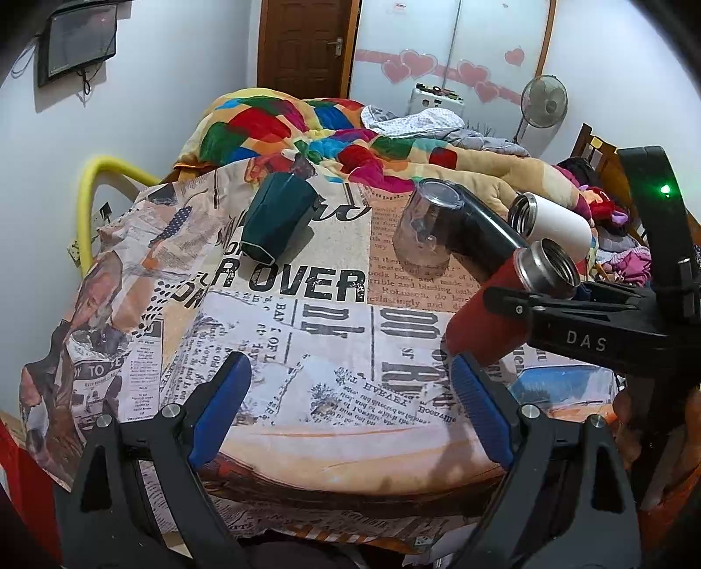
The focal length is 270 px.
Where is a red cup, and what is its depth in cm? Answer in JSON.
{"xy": [480, 332], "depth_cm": 18.3}
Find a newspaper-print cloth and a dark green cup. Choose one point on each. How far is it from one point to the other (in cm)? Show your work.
Newspaper-print cloth: at (307, 307), depth ≈ 25.7 cm
Dark green cup: at (281, 219), depth ≈ 26.1 cm
Offset in the image plane ≈ 9.2 cm
Depth offset = 26.1 - 25.7 = 0.4 cm
Distance = √(offset in the image plane² + depth offset²) = √(9.2² + 0.4²) = 9.2 cm
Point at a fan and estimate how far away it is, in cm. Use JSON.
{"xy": [543, 105], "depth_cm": 112.9}
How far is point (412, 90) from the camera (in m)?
1.645
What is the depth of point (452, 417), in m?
0.196
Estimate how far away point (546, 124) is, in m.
1.238
